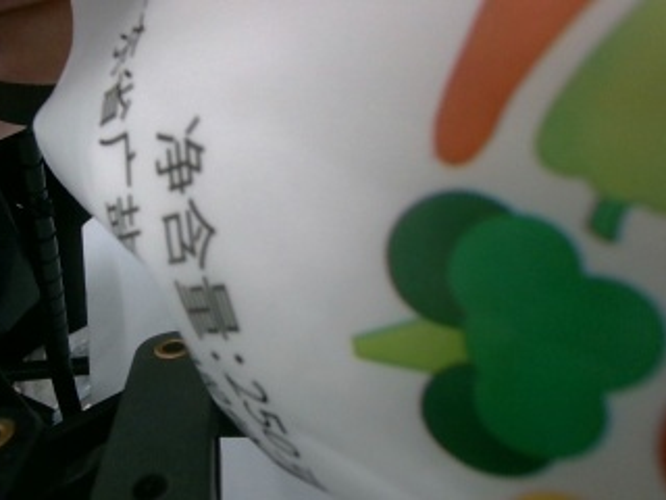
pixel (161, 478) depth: 65 mm.
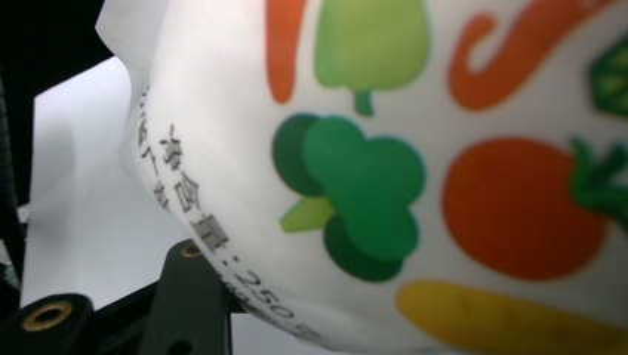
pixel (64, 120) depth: 267 mm.
